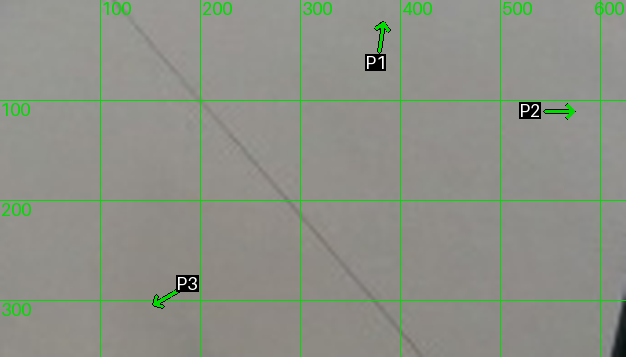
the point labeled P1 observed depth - 25.7 cm
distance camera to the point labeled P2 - 24.2 cm
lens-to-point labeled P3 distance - 20.2 cm
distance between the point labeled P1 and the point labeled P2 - 6.0 cm
